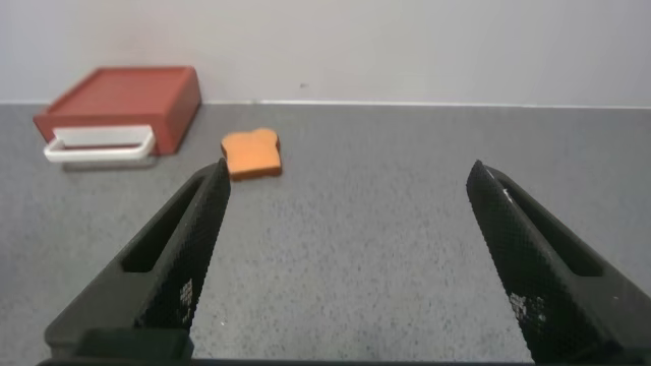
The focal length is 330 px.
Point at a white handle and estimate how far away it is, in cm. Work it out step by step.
Pixel: (120, 135)
Opposite edges: (47, 145), (154, 142)
Size in the image = sqrt((154 - 47)**2 + (145 - 142)**2) = 107 px
Physical size ~ 15.9 cm
Depth = focal length * physical size / size in the image = 330 * 15.9 / 107 = 49.0 cm
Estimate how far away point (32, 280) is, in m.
0.37
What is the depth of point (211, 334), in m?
0.32
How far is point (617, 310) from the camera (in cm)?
6.6
